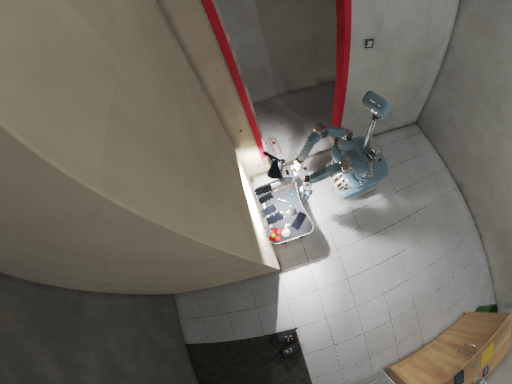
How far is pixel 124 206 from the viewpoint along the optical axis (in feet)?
0.662

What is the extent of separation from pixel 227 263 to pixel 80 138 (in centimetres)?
63.3

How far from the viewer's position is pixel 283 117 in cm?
254.1

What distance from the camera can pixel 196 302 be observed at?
1.782 metres

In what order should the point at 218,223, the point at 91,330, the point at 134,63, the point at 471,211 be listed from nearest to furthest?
the point at 134,63
the point at 218,223
the point at 91,330
the point at 471,211

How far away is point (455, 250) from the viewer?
130.6 cm

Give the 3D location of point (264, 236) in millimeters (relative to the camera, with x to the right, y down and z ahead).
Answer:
(67, 351, 1524)

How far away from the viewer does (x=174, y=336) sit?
1.510m

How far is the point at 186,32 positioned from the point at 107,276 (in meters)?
1.222

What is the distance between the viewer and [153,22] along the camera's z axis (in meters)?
0.473

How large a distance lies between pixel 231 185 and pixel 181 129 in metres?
0.485

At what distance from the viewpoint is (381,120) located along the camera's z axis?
188.3 cm

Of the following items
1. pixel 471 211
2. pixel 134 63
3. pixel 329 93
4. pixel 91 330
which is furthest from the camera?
pixel 329 93

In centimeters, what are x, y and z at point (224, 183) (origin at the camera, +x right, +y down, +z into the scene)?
(-13.2, -3.6, 81.9)

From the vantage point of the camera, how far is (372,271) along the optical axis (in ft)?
5.043

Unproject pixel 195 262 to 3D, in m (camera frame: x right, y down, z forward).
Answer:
(-0.183, 0.213, 0.550)

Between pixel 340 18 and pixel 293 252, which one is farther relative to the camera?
pixel 293 252

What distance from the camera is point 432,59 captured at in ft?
3.595

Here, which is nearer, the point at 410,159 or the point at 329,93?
the point at 410,159

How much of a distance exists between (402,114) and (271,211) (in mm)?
2042

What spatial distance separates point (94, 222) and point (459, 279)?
2.797 m

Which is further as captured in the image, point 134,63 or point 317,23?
point 317,23

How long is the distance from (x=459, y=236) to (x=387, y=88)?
1.855m
